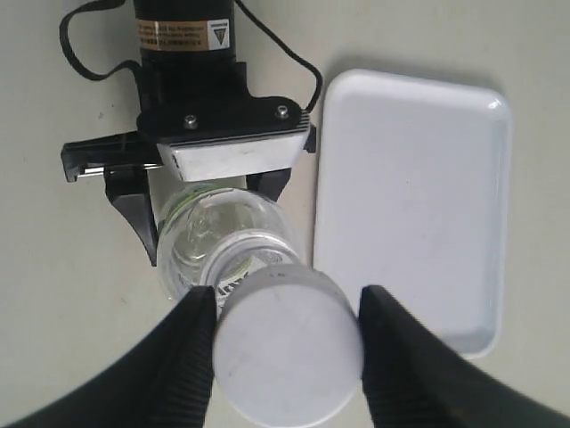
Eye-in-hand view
Input: Distance from camera: which is greater, the spot at x=20, y=149 or the spot at x=450, y=68?
Output: The farther one is the spot at x=450, y=68.
Input: Distance from camera: which is greater, the spot at x=365, y=320 or the spot at x=52, y=186?
Output: The farther one is the spot at x=52, y=186.
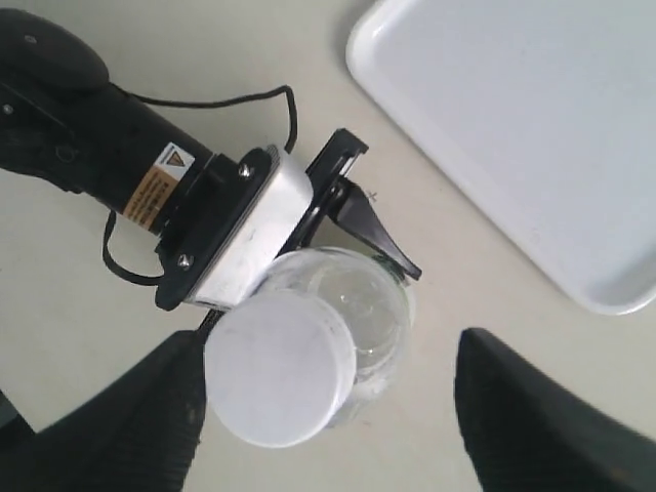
Input: Distance from camera: which is greater, the spot at x=346, y=354 or the spot at x=157, y=338?
Output: The farther one is the spot at x=157, y=338.
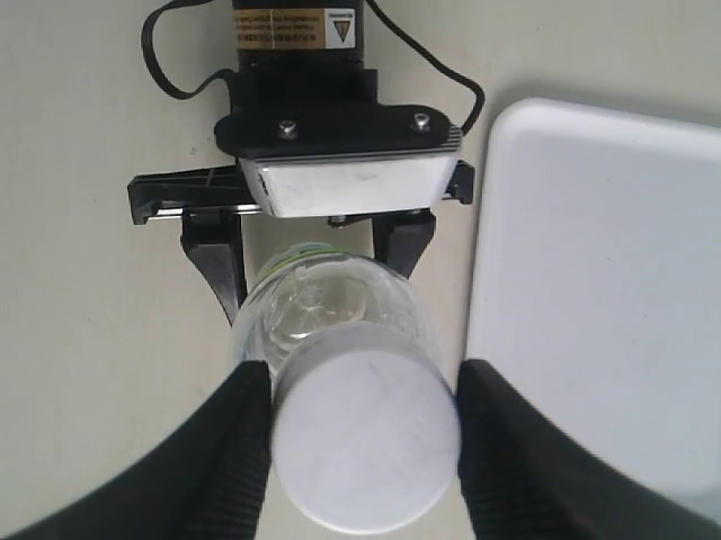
Input: Distance from camera: which is greater, the spot at x=372, y=100 or the spot at x=92, y=331?
Output: The farther one is the spot at x=92, y=331.
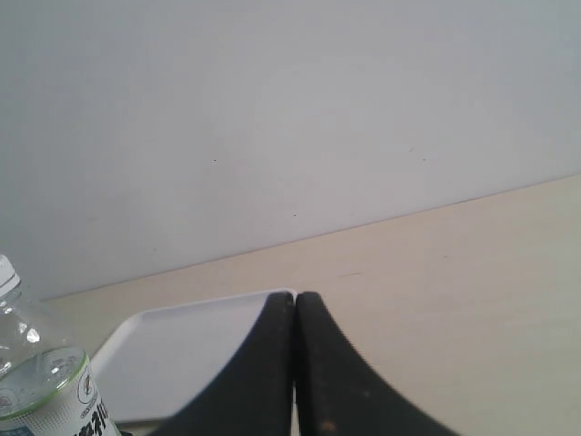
Input: Distance from camera: which is greater, the spot at x=111, y=228 or the spot at x=325, y=104?
Output: The farther one is the spot at x=111, y=228.
